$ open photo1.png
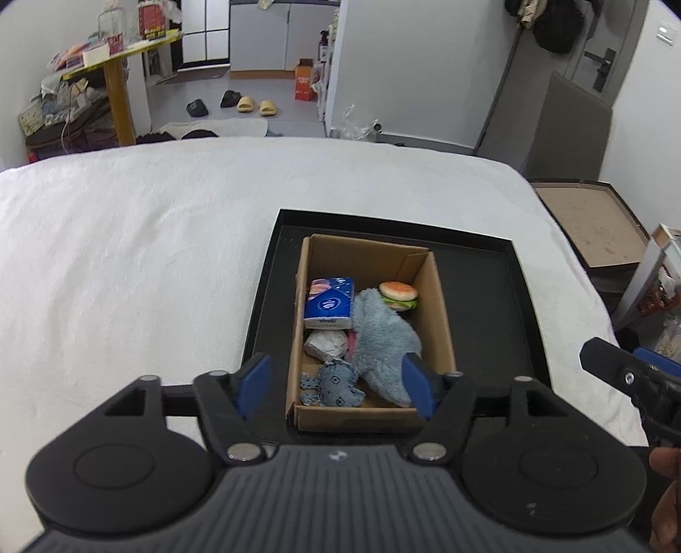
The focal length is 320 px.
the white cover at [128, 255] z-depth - 404 mm
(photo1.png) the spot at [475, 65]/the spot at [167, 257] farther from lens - The spot at [475, 65]
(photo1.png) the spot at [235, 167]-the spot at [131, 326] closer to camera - The spot at [131, 326]
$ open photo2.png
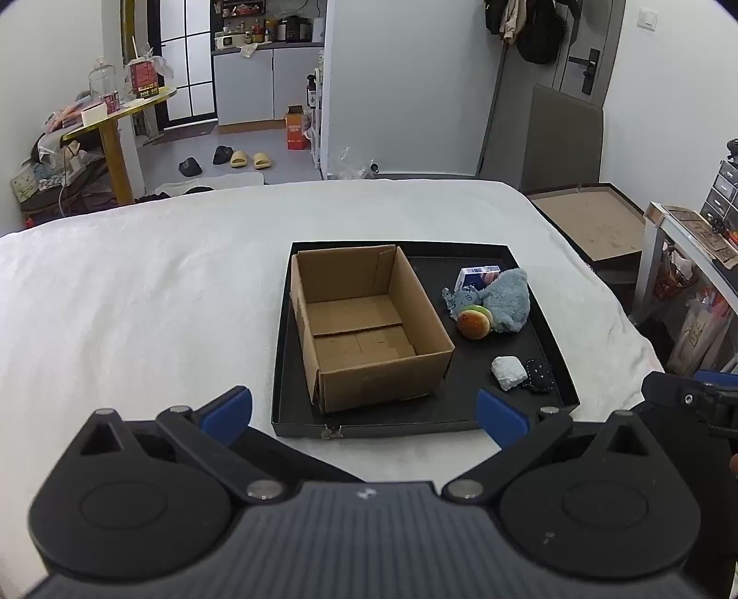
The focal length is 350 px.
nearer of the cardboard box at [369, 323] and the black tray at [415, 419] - The black tray
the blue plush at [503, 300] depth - 438 mm
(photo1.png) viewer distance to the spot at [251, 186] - 531 mm
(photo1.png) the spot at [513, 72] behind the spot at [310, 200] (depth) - 592 mm
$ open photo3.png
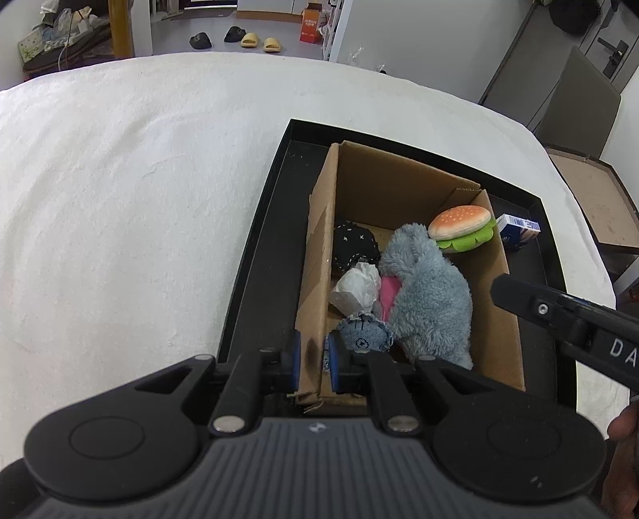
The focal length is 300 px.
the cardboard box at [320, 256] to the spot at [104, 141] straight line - 366 mm
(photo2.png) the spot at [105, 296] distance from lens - 471 mm
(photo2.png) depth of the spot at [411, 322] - 425 mm
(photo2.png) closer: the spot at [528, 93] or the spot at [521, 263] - The spot at [521, 263]
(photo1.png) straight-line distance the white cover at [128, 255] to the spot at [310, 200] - 310 mm
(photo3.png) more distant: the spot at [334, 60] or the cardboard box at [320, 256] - The spot at [334, 60]
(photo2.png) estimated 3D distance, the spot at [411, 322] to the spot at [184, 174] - 1838 mm
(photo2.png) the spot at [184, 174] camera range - 1680 mm
